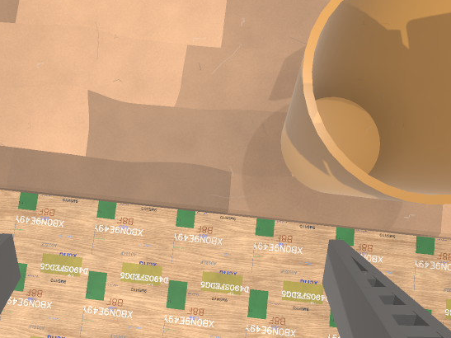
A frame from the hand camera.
wrist-cam vertical offset from the gripper's centerline to the cup	up: 1.1 inches
the cup left-right relation to gripper	right
pixel 227,83 lateral offset from jaws	right: 0.9 inches
end effector tip to pixel 140,54 distance	5.8 inches
pixel 138,175 left or right of hand	left
the cup depth along approach from fingertips	4.1 inches
